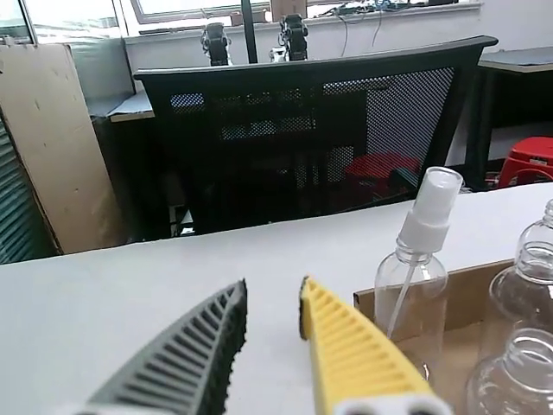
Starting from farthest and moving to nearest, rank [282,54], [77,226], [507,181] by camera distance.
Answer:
[507,181]
[282,54]
[77,226]

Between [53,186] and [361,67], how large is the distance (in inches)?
35.09

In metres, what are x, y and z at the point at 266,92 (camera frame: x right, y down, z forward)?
(-0.016, -0.152, 0.515)

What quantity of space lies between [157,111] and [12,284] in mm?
281

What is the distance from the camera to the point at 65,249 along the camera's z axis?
1036mm

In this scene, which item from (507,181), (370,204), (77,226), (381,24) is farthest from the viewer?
(381,24)

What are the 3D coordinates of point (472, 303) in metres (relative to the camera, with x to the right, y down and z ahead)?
(0.143, 0.071, 0.288)

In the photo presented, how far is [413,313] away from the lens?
22.3 cm

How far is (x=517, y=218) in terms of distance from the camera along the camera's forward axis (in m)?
0.447

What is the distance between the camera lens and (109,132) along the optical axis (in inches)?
59.13

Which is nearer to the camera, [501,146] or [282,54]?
[282,54]

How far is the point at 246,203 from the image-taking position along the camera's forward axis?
66.1cm

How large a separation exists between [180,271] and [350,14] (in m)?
2.044

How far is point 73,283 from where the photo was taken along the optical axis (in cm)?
42.0

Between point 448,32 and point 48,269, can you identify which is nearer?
point 48,269

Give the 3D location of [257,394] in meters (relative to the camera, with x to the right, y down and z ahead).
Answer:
(-0.015, 0.131, 0.273)

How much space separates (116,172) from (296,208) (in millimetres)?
1074

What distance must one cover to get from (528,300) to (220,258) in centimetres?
30.4

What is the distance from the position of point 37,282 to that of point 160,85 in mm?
279

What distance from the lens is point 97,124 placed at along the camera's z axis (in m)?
1.413

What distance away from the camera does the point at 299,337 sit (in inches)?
12.41

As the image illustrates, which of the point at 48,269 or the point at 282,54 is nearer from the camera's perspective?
the point at 48,269

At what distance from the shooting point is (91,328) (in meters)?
0.353
